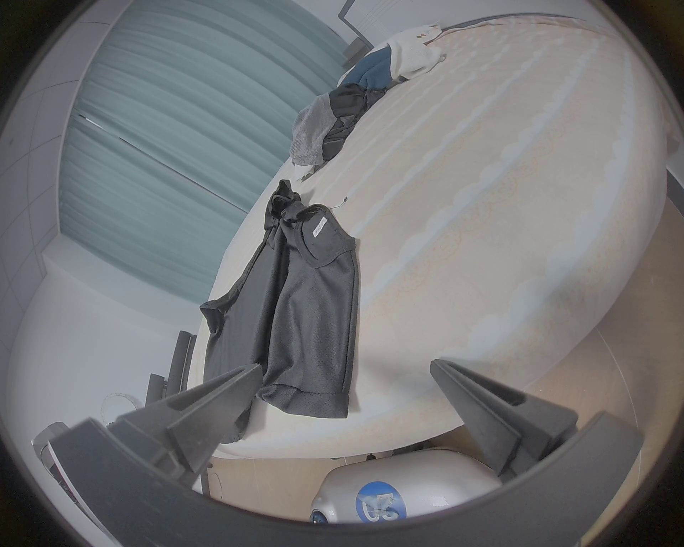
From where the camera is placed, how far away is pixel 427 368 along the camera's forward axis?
9.3 cm

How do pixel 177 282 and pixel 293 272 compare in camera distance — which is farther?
pixel 177 282

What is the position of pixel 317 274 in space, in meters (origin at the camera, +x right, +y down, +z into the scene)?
(-0.028, 0.000, 0.208)

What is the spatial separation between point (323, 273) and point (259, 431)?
21.3cm

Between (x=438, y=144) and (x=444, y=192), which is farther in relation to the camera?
(x=438, y=144)

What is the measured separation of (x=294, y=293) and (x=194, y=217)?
194.7cm

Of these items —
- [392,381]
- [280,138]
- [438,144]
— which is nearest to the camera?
[392,381]

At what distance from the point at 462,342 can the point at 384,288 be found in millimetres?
66

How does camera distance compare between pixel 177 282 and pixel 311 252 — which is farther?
pixel 177 282

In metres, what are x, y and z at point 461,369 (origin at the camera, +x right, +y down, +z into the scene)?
(0.056, 0.045, 0.071)

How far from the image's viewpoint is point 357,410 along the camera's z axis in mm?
111

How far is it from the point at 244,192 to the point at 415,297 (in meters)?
1.821

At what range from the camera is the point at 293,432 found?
0.142 m

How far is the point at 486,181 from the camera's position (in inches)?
4.08

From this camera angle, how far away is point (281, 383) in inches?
6.32

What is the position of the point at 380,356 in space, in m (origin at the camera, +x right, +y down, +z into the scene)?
(0.026, 0.056, 0.116)

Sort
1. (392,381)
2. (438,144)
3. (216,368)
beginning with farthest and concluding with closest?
(216,368) > (438,144) > (392,381)

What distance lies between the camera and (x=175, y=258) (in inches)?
65.65

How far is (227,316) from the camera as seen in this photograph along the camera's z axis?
0.448 metres

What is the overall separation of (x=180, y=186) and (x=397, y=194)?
6.512 ft

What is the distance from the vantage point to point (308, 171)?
1.322ft

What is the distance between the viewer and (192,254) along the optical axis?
1710 mm

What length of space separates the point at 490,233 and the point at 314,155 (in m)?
0.384
